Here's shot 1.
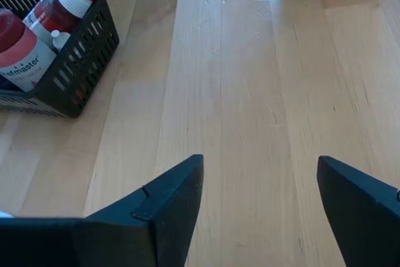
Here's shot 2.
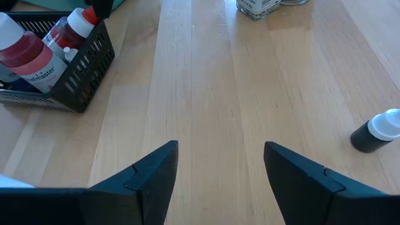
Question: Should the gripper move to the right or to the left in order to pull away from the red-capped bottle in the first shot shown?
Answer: right

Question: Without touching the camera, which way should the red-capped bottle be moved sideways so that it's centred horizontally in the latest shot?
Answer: right

